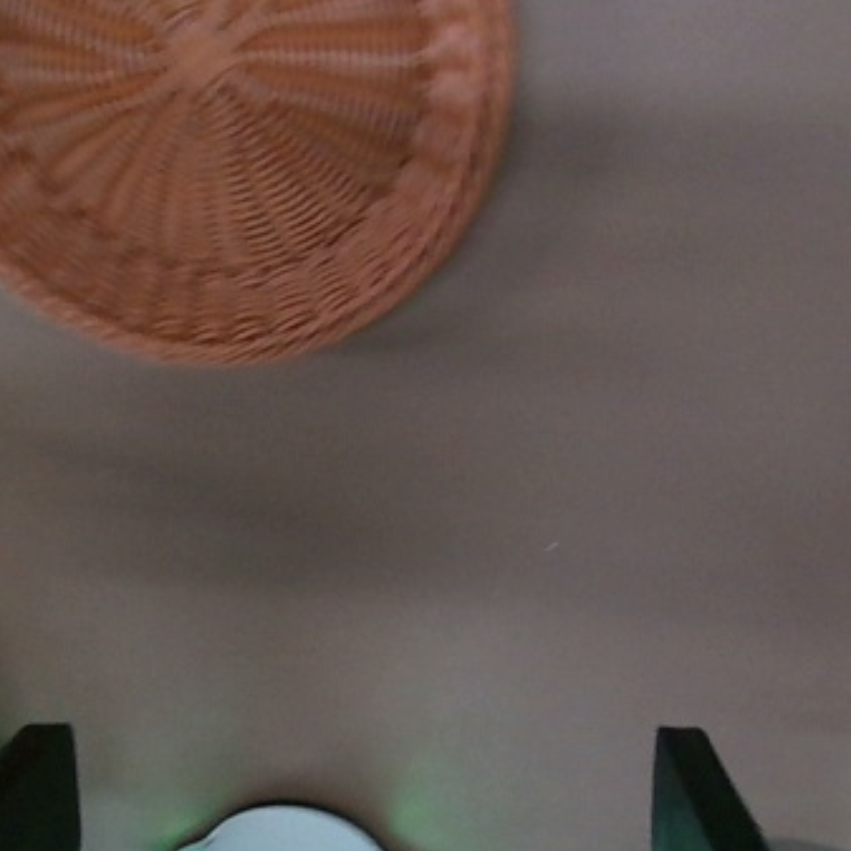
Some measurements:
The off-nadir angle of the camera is 28°.
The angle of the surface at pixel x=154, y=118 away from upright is 87°.
